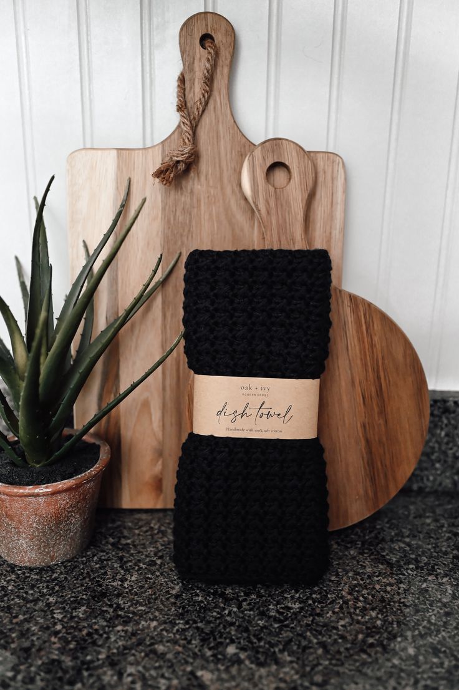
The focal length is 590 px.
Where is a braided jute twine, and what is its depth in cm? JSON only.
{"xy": [188, 121], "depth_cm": 54.2}
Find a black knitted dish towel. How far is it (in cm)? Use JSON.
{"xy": [254, 475], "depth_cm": 49.0}
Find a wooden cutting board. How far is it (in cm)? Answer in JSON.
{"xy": [171, 233], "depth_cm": 56.6}
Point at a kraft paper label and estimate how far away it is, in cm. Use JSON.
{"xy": [256, 406], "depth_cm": 48.5}
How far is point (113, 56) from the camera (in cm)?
56.5
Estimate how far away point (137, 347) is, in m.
0.578
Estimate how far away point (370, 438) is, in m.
0.554
